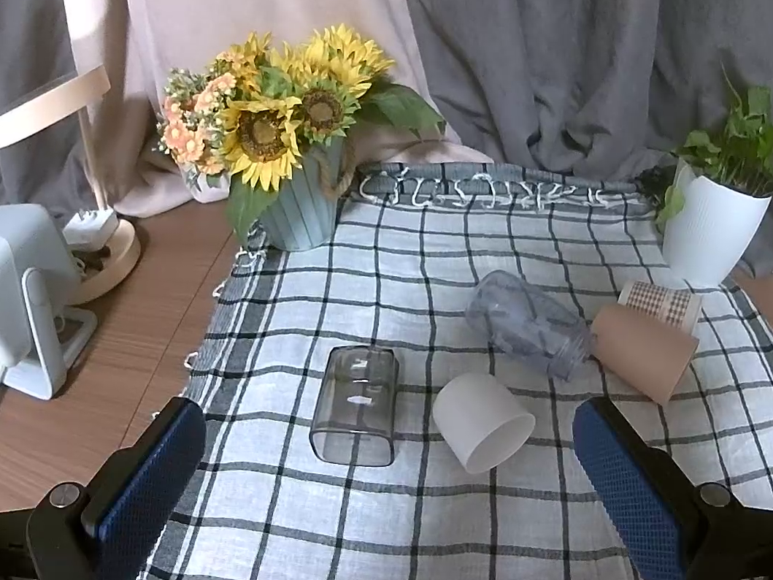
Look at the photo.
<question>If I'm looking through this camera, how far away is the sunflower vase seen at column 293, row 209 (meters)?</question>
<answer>About 0.529 m from the camera.</answer>
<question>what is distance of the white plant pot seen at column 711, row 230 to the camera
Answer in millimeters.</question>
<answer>It's about 445 mm away.</answer>
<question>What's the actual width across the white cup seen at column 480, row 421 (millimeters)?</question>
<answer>Somewhere near 63 mm.</answer>
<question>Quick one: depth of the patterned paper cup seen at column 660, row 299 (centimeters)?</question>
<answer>Somewhere near 40.8 cm.</answer>
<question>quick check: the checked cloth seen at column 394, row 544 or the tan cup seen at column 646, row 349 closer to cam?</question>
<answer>The checked cloth, it seems.</answer>
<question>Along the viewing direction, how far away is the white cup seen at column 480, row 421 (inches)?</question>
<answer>Approximately 12.4 in.</answer>
